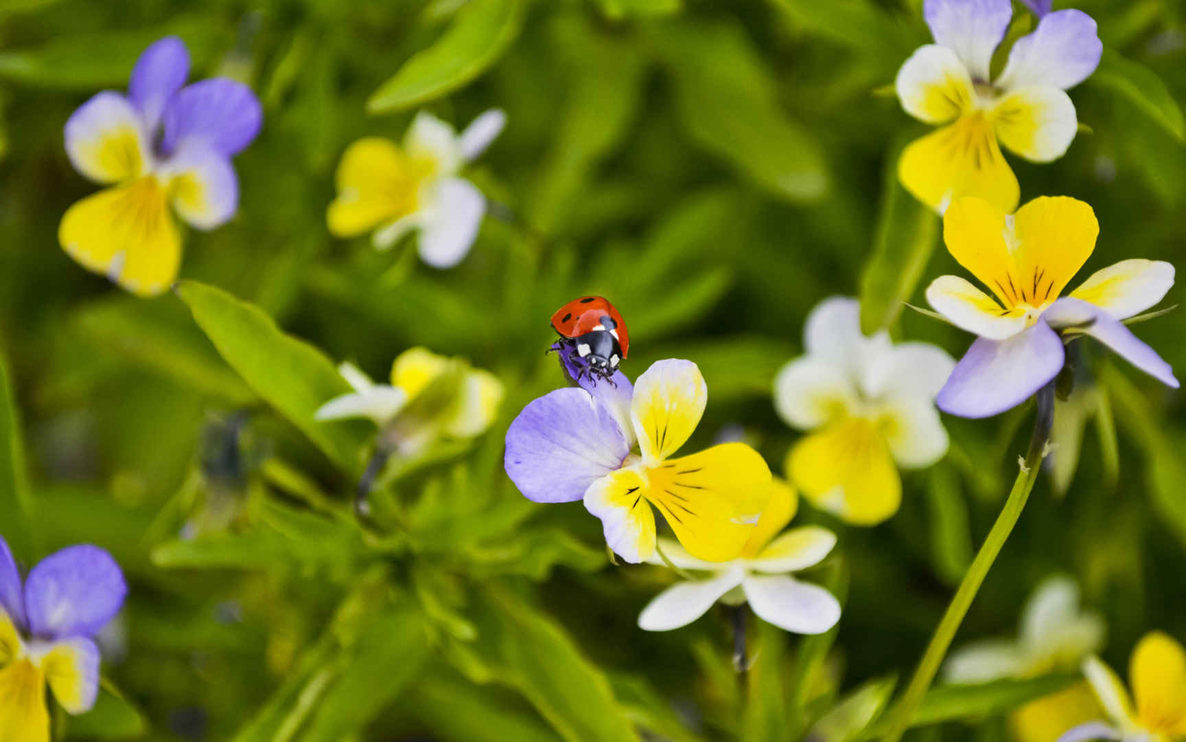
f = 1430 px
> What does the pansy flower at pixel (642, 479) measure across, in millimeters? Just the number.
18
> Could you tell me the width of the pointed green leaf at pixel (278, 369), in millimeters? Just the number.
6
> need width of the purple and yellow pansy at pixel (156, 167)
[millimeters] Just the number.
17
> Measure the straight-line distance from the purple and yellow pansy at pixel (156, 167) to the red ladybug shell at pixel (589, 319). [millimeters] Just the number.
52
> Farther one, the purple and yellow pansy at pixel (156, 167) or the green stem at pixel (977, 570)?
purple and yellow pansy
